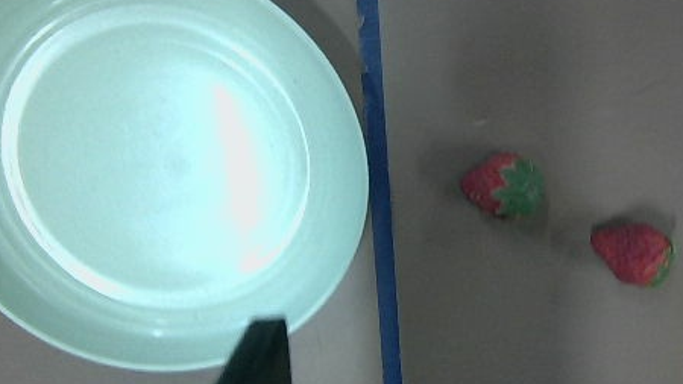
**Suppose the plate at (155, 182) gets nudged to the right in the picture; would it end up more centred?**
yes

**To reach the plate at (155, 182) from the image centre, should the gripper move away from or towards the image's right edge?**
away from

